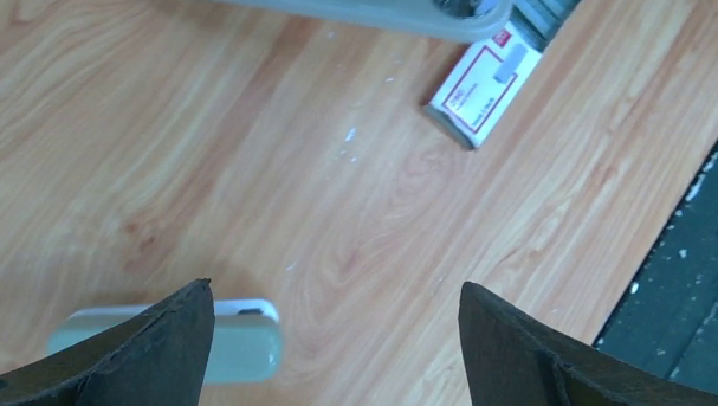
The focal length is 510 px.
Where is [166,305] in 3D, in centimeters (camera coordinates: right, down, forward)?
(-4.5, 2.4, 11.5)

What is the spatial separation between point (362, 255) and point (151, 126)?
0.131 m

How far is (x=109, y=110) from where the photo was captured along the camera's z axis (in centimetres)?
25.1

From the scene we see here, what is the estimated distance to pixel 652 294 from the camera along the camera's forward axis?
347 millimetres

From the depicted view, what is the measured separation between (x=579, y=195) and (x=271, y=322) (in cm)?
21.2

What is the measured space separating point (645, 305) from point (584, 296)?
0.157 feet

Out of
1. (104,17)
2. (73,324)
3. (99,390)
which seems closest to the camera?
(99,390)

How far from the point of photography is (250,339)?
22.2 cm

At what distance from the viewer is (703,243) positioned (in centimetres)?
35.5

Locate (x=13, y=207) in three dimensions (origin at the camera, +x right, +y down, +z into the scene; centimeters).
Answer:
(-16.8, 0.2, 24.0)

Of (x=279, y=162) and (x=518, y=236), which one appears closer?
(x=279, y=162)

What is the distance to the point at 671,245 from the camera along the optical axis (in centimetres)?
34.9

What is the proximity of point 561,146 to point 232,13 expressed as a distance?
0.208 meters

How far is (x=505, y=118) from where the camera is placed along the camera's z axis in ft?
1.022

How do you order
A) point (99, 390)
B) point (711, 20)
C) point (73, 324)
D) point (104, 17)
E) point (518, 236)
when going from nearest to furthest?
1. point (99, 390)
2. point (73, 324)
3. point (104, 17)
4. point (518, 236)
5. point (711, 20)

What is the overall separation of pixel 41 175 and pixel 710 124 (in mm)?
409

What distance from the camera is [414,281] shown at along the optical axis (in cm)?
30.0

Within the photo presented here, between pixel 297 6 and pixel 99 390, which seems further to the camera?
pixel 297 6

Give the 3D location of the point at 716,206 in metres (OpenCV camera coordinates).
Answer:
(0.244, 0.003, 0.357)

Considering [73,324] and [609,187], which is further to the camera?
[609,187]

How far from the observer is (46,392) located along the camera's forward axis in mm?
66

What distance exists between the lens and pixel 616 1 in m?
0.329

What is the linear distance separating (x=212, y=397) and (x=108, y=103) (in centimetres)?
16.3
